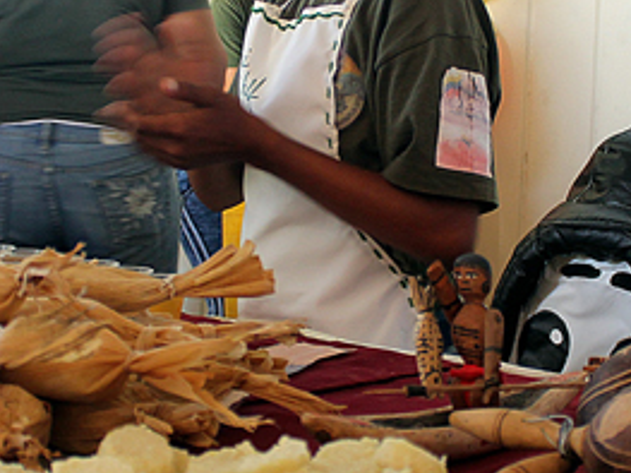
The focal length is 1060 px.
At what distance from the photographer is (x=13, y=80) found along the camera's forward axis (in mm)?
1878

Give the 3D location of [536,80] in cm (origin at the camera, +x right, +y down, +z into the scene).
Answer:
(69, -49, 330)

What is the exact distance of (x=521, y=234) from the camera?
3374 millimetres

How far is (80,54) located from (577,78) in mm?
1777

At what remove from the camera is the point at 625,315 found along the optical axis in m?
2.41

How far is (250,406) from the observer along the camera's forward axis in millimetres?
959

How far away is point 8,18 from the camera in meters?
1.85

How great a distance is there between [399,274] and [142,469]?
92cm

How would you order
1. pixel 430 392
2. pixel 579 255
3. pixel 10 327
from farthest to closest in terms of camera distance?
pixel 579 255
pixel 430 392
pixel 10 327

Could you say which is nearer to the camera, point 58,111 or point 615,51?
point 58,111

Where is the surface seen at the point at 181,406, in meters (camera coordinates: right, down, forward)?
(-0.10, 0.13, 0.80)

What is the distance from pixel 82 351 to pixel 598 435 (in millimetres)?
338

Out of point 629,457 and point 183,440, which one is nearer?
point 629,457

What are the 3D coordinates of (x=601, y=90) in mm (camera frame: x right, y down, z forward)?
(848, -435, 3114)

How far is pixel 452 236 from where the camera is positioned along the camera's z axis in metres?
1.40

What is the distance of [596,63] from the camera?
3.12 meters

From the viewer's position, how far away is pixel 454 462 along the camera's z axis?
2.57 ft

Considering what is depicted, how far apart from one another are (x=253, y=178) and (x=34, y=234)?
49cm

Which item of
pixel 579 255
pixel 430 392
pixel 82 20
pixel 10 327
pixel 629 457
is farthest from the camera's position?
pixel 579 255

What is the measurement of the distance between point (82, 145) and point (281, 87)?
482 millimetres

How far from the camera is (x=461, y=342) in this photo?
90cm

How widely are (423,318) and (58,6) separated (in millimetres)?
1196

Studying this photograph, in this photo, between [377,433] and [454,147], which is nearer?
[377,433]
